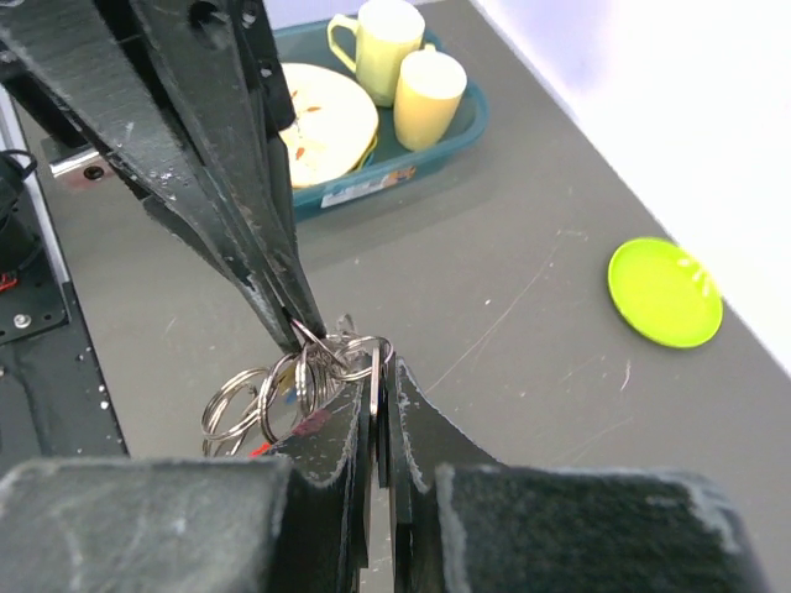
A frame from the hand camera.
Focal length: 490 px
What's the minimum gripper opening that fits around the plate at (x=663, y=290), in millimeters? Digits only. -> 153
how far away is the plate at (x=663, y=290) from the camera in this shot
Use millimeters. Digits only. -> 613
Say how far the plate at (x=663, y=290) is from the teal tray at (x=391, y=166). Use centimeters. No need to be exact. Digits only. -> 38
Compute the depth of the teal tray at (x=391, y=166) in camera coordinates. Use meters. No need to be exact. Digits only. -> 0.54
